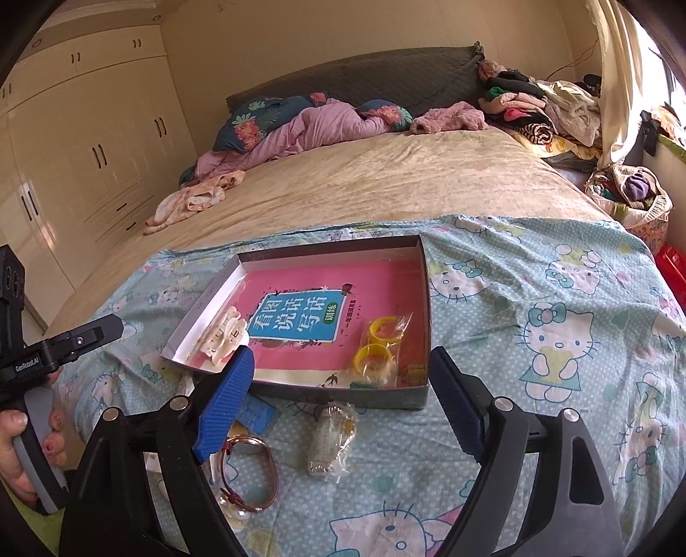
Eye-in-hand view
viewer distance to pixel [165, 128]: 193.5 cm.
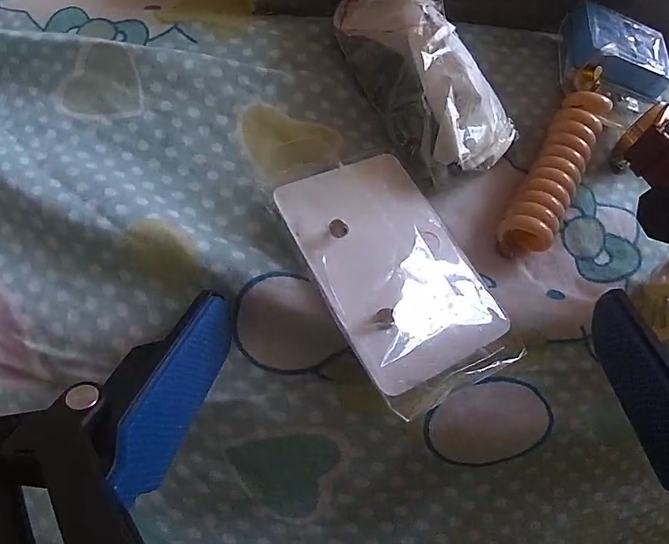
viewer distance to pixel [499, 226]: 14.1 cm.
